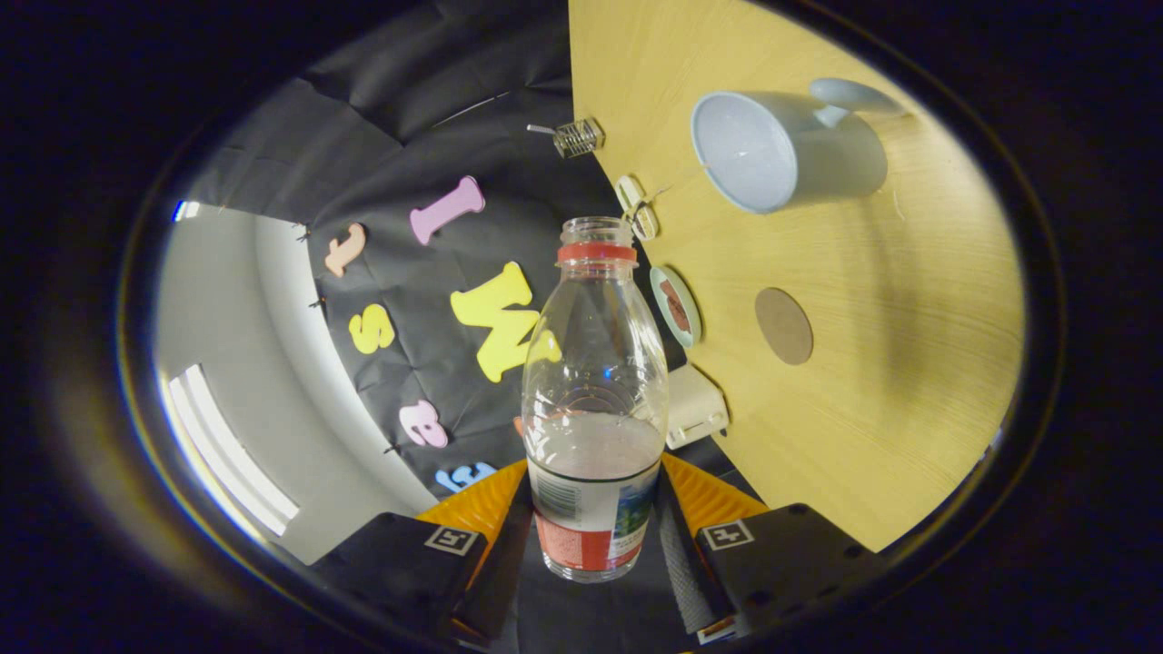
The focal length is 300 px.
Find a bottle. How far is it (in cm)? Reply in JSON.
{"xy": [595, 366], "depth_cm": 9.8}
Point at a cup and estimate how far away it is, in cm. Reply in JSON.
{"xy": [773, 175], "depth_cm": 13.7}
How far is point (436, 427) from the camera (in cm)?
109.6
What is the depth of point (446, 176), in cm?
80.3
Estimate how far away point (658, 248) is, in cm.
63.6
